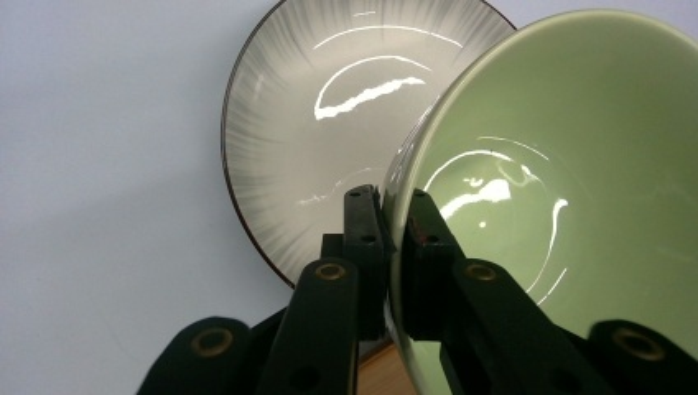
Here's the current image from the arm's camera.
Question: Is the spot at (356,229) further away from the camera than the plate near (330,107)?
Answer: no

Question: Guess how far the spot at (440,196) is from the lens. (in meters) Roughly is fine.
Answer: 0.17 meters

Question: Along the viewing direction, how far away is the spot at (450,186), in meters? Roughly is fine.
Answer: 0.17 meters

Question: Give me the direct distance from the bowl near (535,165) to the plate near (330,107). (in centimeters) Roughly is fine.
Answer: 11 centimeters

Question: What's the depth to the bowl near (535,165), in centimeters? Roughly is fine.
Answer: 17 centimeters

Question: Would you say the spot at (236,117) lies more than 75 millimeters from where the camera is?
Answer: yes

